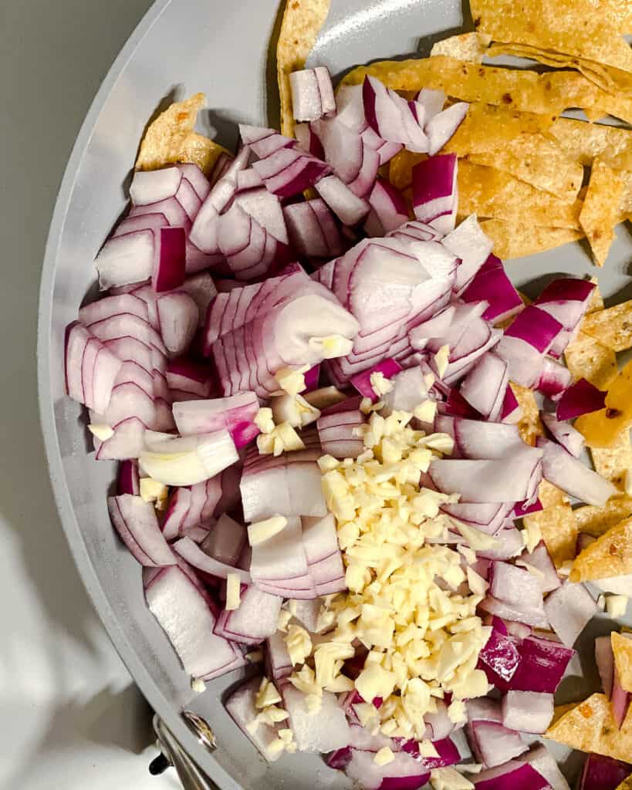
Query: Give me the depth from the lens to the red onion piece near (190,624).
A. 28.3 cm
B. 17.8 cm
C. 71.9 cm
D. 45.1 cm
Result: A
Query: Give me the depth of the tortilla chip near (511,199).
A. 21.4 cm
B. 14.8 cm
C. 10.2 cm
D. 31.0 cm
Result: D
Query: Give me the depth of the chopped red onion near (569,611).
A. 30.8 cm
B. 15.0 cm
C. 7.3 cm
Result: A
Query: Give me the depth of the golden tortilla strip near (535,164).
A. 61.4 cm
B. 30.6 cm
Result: B
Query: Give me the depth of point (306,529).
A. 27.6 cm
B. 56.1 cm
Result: A
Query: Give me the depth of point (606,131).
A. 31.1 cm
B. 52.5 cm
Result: A
